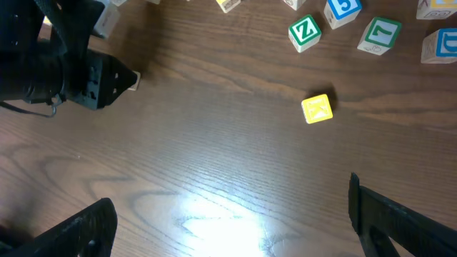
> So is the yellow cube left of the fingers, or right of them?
right
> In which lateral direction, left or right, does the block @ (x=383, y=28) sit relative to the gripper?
right
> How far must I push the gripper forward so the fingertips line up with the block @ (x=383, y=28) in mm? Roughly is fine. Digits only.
214
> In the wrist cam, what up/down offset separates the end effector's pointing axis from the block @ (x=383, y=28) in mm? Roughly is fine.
65 up
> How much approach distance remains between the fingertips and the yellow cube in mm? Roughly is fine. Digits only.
200
